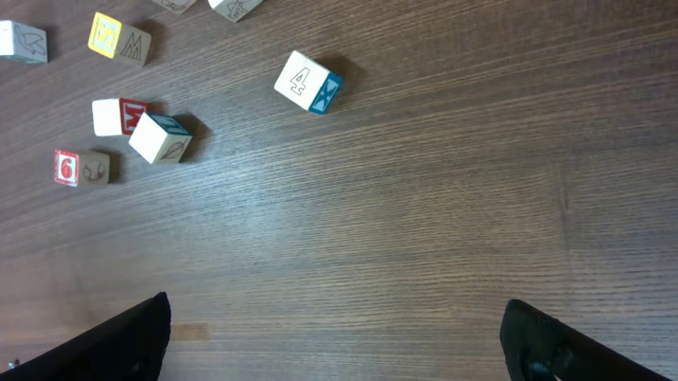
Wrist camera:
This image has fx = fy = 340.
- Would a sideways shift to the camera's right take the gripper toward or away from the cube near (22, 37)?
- away from
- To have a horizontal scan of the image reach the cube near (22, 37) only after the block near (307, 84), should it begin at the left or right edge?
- right
